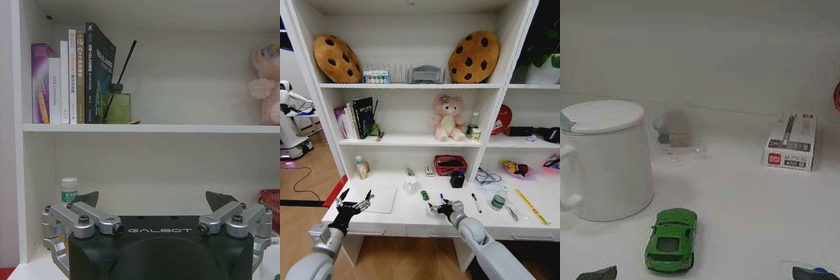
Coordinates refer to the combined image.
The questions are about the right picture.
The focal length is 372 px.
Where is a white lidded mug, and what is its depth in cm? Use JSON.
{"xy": [602, 160], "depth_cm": 33.0}
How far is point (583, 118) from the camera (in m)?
0.337
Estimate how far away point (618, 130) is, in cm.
32.4
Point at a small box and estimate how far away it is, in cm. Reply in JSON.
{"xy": [791, 140], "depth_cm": 46.9}
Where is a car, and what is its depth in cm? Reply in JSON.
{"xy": [673, 238], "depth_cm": 30.0}
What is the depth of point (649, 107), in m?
0.665
